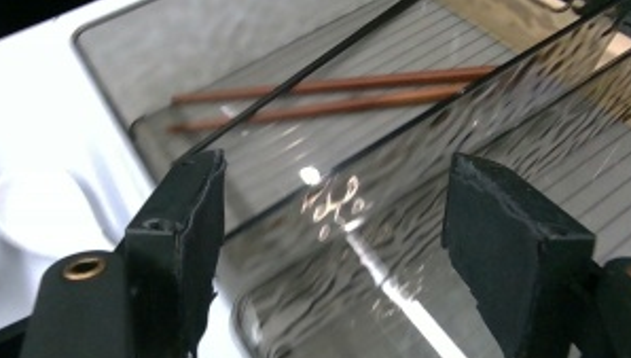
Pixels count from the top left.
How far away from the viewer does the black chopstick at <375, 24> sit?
32.4 cm.
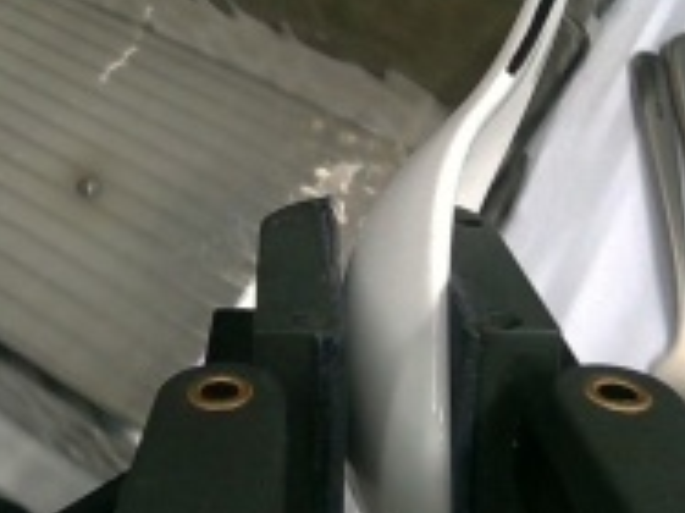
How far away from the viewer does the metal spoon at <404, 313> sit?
8.9 cm.
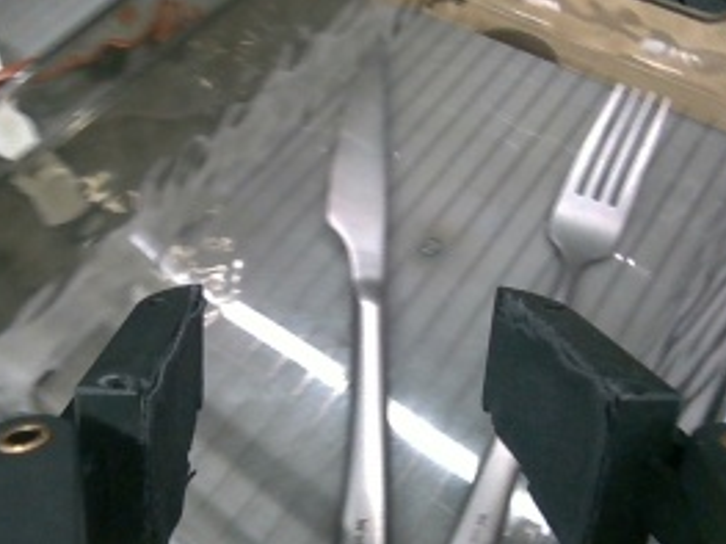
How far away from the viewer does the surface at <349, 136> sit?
24.0 cm.
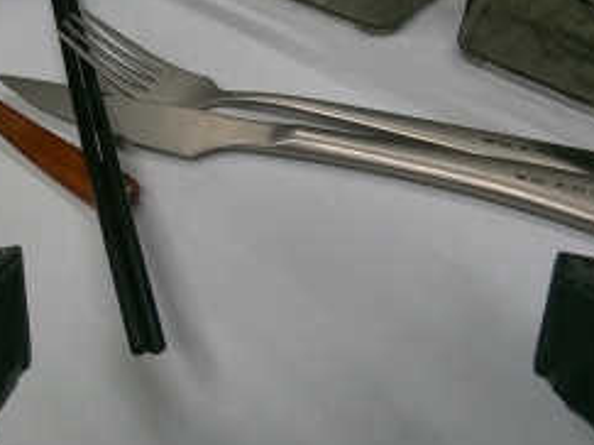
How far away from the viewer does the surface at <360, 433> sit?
12.3 cm.
